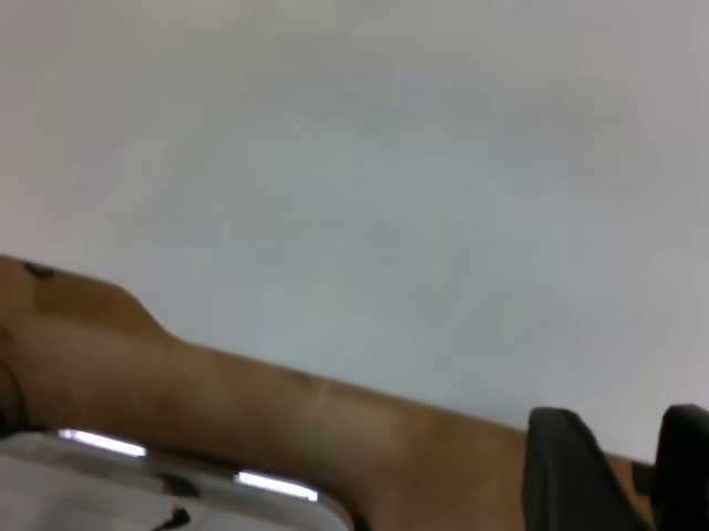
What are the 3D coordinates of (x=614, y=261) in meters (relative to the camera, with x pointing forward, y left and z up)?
(0.437, -0.171, 0.006)

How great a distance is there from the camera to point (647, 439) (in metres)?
0.419

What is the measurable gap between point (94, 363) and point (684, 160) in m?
0.407

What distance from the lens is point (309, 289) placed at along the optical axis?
43.8cm

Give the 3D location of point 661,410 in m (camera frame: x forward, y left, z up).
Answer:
(0.422, -0.194, -0.087)

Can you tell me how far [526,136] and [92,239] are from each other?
29.5cm

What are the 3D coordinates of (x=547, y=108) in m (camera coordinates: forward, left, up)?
(0.452, -0.133, 0.109)

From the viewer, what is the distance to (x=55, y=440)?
1.394 ft

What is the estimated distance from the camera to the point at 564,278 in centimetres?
43.6

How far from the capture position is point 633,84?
453 mm

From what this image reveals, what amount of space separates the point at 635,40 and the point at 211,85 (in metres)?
0.287

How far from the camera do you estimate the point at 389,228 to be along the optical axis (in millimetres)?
443

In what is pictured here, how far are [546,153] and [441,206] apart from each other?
78mm

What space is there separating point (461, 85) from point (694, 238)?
18.0cm

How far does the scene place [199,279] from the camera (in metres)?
0.440

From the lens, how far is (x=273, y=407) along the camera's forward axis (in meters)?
0.436

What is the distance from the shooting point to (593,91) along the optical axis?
453 millimetres

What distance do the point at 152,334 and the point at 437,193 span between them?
209 millimetres
